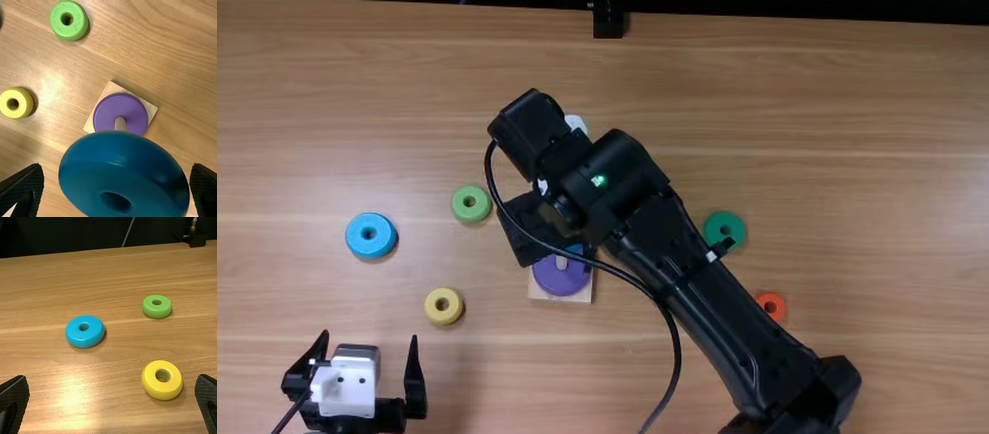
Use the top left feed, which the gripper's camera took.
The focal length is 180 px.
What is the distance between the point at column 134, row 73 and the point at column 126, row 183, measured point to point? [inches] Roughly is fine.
It's about 8 inches.
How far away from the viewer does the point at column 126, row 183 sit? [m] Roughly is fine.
Around 0.07 metres.
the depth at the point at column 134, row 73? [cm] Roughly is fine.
It's about 27 centimetres away.
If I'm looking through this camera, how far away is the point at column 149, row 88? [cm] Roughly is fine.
I'd estimate 27 centimetres.
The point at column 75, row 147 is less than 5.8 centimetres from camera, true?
no
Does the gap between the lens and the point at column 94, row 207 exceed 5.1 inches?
no
